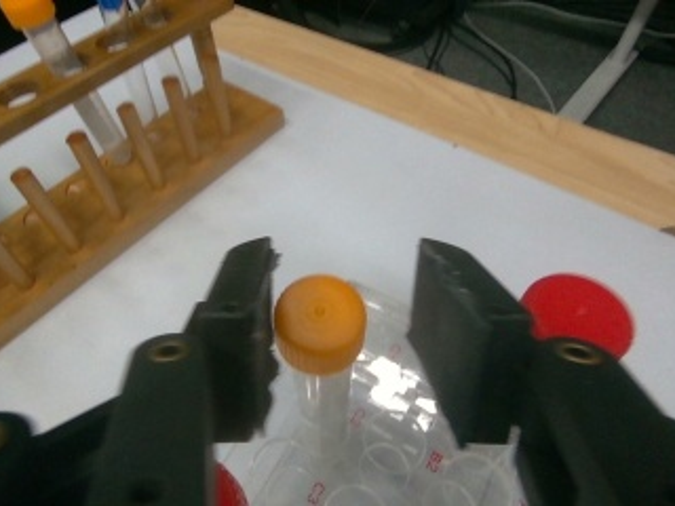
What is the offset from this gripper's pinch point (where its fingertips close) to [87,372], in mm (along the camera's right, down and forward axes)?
(-123, 53, 105)

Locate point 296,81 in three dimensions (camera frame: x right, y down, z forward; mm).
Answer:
(-33, -137, 363)

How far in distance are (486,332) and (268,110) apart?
281 millimetres

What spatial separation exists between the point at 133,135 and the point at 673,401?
28.9cm

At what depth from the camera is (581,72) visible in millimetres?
1460

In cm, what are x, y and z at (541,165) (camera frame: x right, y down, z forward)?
(14.2, -6.1, 33.3)

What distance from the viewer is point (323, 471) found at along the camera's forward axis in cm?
19.0

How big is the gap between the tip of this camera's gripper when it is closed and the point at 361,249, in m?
0.152

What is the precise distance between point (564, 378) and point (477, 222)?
0.727ft

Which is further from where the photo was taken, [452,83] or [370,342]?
[452,83]

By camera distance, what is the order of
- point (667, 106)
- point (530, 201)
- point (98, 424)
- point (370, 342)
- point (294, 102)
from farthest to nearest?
point (667, 106) > point (294, 102) > point (530, 201) > point (370, 342) > point (98, 424)

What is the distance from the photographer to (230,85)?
0.335m

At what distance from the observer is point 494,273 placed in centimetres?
25.5

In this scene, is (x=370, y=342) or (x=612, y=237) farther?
(x=612, y=237)

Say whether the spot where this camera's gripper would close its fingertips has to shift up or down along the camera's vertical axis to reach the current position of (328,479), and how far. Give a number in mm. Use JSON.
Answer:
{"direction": "down", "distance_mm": 86}

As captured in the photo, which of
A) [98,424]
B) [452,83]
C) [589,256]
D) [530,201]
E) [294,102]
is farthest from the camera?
[452,83]

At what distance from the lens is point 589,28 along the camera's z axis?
161.2 cm

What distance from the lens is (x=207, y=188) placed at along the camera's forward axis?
0.293 meters

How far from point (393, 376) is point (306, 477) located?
5.8 centimetres

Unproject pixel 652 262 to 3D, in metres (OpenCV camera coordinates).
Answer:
(0.168, 0.005, 0.259)

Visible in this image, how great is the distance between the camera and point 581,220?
0.909 ft

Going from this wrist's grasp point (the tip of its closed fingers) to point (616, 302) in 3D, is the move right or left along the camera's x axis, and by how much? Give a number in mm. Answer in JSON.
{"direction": "right", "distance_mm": 57}

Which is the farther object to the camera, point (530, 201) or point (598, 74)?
point (598, 74)

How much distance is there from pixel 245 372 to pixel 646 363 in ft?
0.732

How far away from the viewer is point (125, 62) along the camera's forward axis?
23.8 centimetres

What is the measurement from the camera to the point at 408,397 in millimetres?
208
